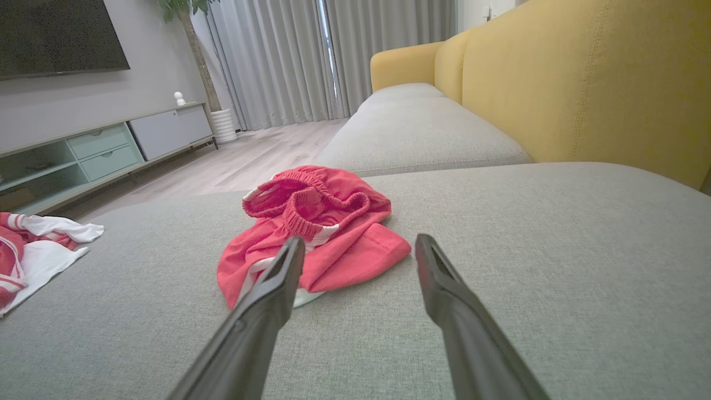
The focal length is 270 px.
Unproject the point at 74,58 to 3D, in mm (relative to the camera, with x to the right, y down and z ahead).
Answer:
(-2052, -1196, 1862)

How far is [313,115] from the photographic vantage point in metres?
3.764

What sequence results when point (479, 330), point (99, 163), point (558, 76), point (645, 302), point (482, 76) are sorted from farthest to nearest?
point (99, 163), point (482, 76), point (558, 76), point (645, 302), point (479, 330)

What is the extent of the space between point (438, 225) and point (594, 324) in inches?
6.08

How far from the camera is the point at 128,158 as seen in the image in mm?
2010

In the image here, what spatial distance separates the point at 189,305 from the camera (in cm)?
25.2

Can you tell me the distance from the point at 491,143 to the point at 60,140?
2356mm

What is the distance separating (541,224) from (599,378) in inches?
6.42

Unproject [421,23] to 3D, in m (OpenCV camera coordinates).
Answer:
(0.761, -2.300, 3.107)

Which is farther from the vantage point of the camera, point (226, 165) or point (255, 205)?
point (226, 165)

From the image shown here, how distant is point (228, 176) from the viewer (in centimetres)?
200.6

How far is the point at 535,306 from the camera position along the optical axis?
7.81 inches

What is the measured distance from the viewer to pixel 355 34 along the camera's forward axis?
3243 millimetres

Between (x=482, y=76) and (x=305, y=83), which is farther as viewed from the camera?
(x=305, y=83)

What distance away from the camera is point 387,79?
2.645m

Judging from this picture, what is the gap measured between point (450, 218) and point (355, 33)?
3.701 m

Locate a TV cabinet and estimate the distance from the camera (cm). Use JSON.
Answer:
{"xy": [100, 150], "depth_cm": 181.2}

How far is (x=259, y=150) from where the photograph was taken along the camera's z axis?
2634 mm
